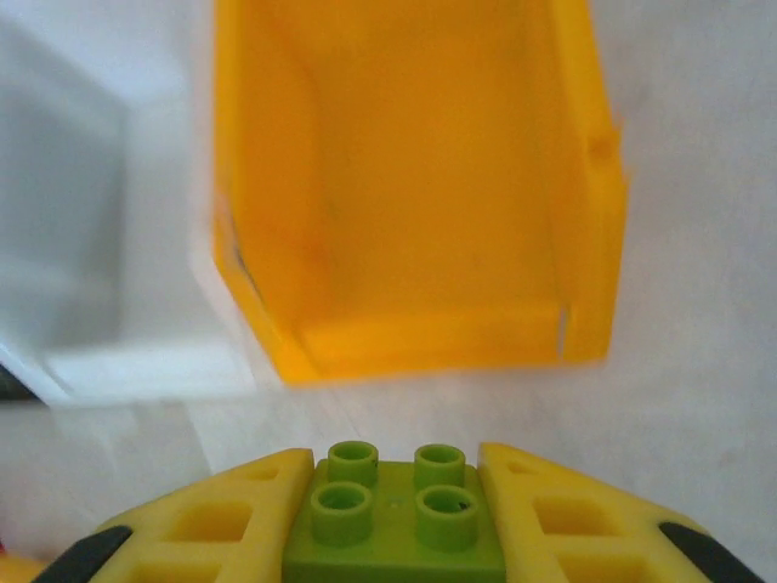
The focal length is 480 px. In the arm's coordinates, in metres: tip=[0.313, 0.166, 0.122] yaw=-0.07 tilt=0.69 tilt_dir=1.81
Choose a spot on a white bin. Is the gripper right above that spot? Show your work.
White bin: at (115, 255)
Going straight down, the gripper lands at: (390, 473)
Gap right in the image ~ -0.178 m
Gap up in the image ~ 0.087 m
Image right, in the arm's axes = (cos(yaw), sin(yaw)) = (cos(-0.07), sin(-0.07)) = (0.998, -0.070)
Image up, in the arm's axes = (-sin(yaw), cos(yaw)) = (0.070, 0.998)
Move = gap right * image right + gap up * image up = -0.178 * (0.998, -0.070) + 0.087 * (0.070, 0.998) = (-0.172, 0.099) m
Target = tip + move = (0.313, 0.166) + (-0.172, 0.099) = (0.141, 0.265) m
Distance to move = sqrt((-0.172)**2 + 0.099**2) = 0.198 m
Lined up (within 0.02 m)? 0.198 >= 0.02, so no
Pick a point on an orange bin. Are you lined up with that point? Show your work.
Orange bin: at (413, 343)
Going straight down, the gripper lands at: (390, 473)
Gap right in the image ~ -0.009 m, after correcting for the viewing angle (in raw pixels, the point is right of the landing spot)
Gap up in the image ~ 0.032 m
Image right, in the arm's axes = (cos(yaw), sin(yaw)) = (cos(-0.07), sin(-0.07)) = (0.998, -0.070)
Image up, in the arm's axes = (-sin(yaw), cos(yaw)) = (0.070, 0.998)
Move = gap right * image right + gap up * image up = -0.009 * (0.998, -0.070) + 0.032 * (0.070, 0.998) = (-0.007, 0.033) m
Target = tip + move = (0.313, 0.166) + (-0.007, 0.033) = (0.306, 0.199) m
Distance to move = sqrt((-0.007)**2 + 0.033**2) = 0.034 m
Lined up (within 0.02 m)? 0.034 >= 0.02, so no
